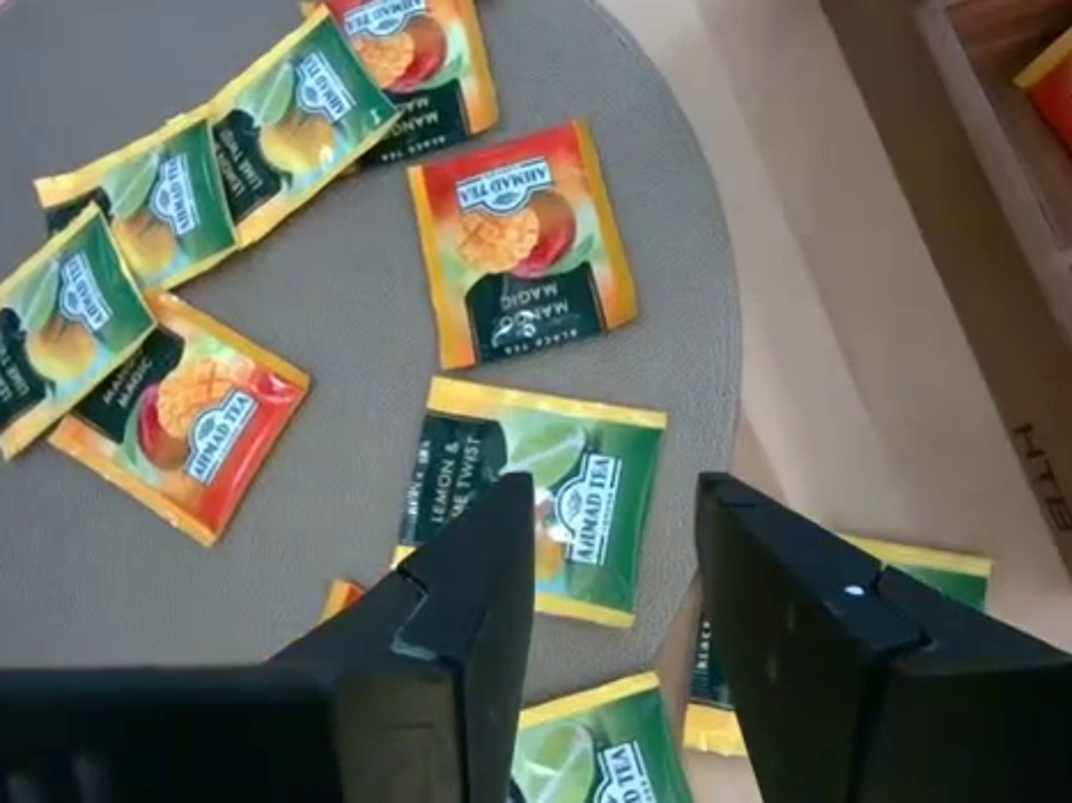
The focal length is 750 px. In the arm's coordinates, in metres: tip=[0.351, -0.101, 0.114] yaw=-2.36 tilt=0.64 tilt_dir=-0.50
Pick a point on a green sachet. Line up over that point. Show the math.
Green sachet: at (597, 510)
Going straight down, the gripper lands at: (679, 549)
Error right in the picture ≈ -0.024 m
Error up in the picture ≈ 0.011 m
Picture right, in the arm's axes = (cos(yaw), sin(yaw)) = (cos(-2.36), sin(-2.36)) = (-0.710, -0.704)
Picture up, in the arm's axes = (-sin(yaw), cos(yaw)) = (0.704, -0.710)
Move = error right × picture right + error up × picture up = -0.024 × (-0.710, -0.704) + 0.011 × (0.704, -0.710) = (0.025, 0.009) m
Goal = tip + move = (0.351, -0.101) + (0.025, 0.009) = (0.376, -0.092) m
Length of the move = √(0.025² + 0.009²) = 0.027 m
Lined up before the move (within 0.02 m)? 0.027 ≥ 0.02, so no
